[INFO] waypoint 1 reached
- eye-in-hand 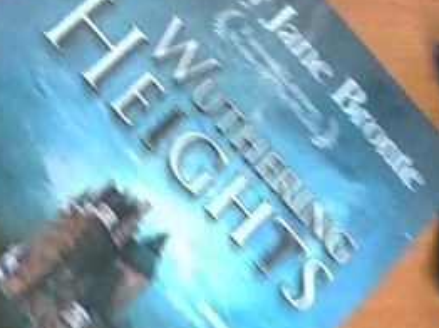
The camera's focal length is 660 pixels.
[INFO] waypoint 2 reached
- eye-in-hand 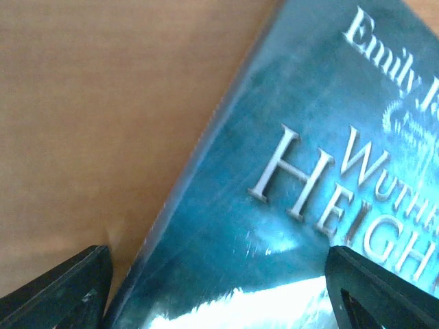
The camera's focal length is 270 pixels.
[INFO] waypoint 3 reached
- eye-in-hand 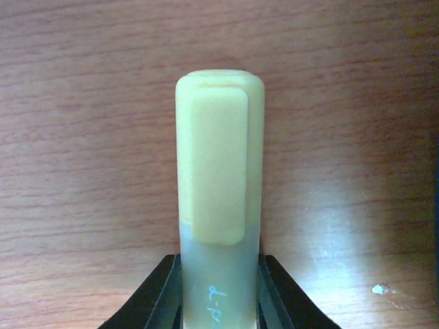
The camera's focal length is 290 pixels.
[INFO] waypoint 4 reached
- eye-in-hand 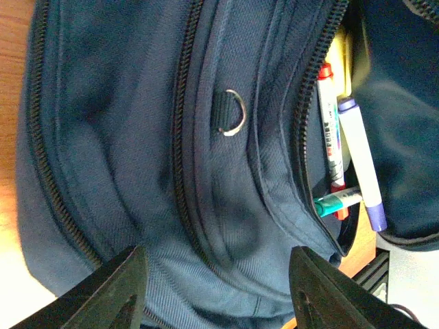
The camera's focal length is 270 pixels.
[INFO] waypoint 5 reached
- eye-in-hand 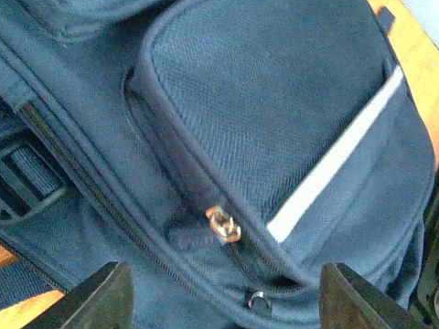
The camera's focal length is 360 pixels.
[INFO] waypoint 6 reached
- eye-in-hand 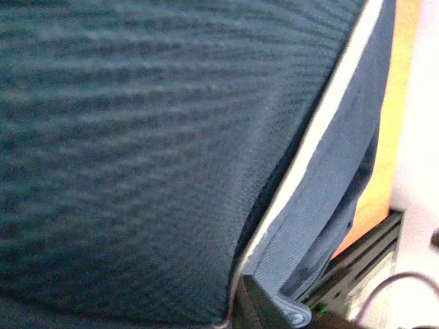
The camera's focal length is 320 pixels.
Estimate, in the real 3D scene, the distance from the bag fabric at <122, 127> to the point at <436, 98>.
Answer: 55 cm.
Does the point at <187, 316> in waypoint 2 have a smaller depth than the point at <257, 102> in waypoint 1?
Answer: Yep.
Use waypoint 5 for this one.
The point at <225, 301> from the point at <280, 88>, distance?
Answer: 11 cm.
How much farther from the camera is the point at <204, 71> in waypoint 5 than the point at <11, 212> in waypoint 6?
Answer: 12 cm.
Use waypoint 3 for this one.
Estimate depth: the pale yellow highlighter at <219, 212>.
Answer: 8 cm.
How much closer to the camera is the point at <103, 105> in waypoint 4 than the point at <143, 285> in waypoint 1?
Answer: 6 cm.
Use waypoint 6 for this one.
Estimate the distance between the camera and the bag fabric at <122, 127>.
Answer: 6 cm.
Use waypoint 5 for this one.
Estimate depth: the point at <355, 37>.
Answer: 25 cm.
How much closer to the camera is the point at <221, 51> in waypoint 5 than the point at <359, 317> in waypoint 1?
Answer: 7 cm.
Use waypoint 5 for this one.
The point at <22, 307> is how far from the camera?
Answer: 20 cm.
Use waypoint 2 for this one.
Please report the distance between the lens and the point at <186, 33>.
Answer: 9 cm.
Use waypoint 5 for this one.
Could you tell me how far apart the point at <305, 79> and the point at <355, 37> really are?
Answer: 8 cm.
